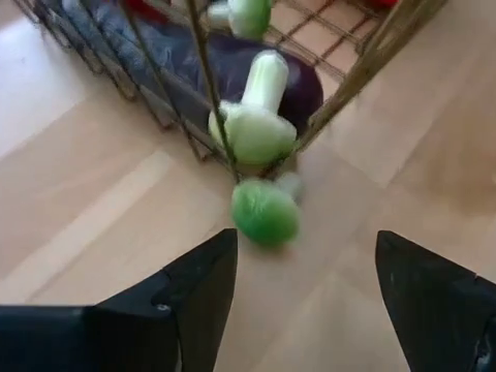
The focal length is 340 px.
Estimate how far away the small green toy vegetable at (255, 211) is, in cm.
12.3
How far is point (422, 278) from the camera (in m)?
0.075
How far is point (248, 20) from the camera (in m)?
0.172
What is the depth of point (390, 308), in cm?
9.0
